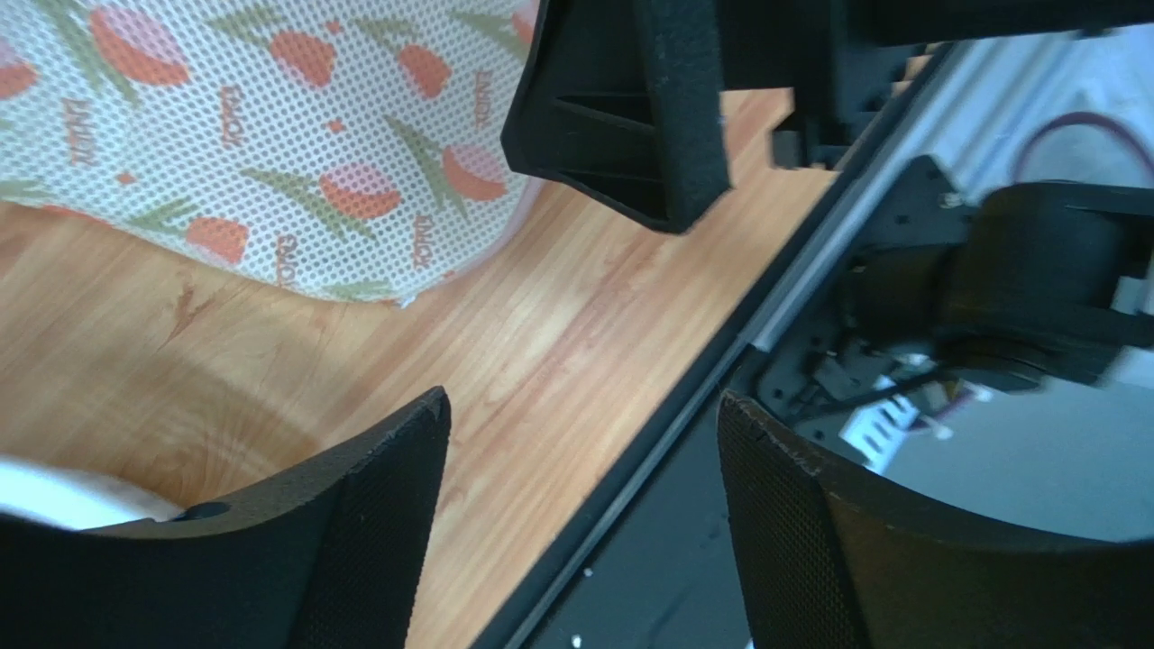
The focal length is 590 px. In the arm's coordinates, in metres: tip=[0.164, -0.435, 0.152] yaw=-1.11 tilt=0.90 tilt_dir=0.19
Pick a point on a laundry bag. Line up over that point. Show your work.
Laundry bag: pixel (266, 132)
Going straight down, the gripper lands at: (486, 360)
Error right in the image ~ -0.092 m
Error up in the image ~ 0.091 m
Image right, in the arm's axes = (cos(yaw), sin(yaw)) = (cos(-1.11), sin(-1.11)) = (0.445, -0.896)
Image up, in the arm's axes = (-sin(yaw), cos(yaw)) = (0.896, 0.445)
Move = error right * image right + error up * image up = -0.092 * (0.445, -0.896) + 0.091 * (0.896, 0.445) = (0.041, 0.123) m
New position = tip + move = (0.164, -0.435) + (0.041, 0.123) = (0.205, -0.312) m
Distance to move = sqrt(0.041**2 + 0.123**2) = 0.130 m
Lined up to begin with (within 0.02 m)? 0.130 >= 0.02, so no
